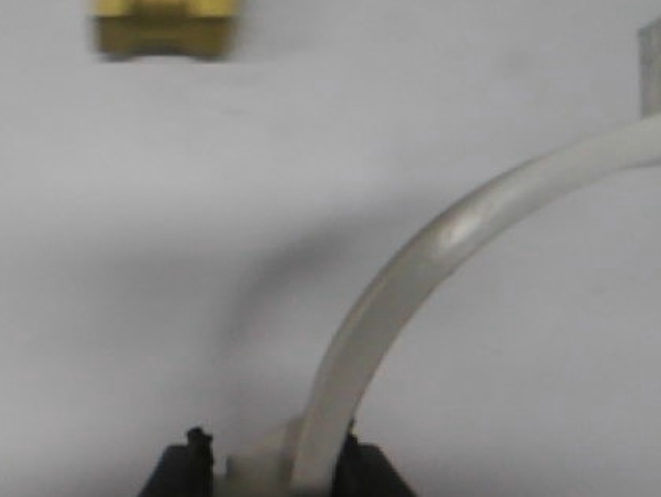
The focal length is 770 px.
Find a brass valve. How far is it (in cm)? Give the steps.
Position in the image: (187, 18)
Opposite edges: (96, 18), (235, 18)
Size in the image = 235 − 96 = 139 px
Actual size ≈ 3.3 cm
Distance from the camera = focal length × actual size ÷ size in the image = 770 × 3.3 ÷ 139 = 18.3 cm
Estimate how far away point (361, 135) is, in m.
0.211
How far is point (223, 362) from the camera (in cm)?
20.6
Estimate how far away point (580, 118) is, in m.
0.219
